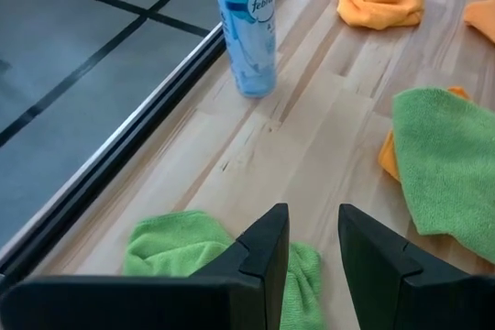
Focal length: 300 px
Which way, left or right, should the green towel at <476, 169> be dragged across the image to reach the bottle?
Left
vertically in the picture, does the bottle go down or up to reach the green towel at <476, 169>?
Down
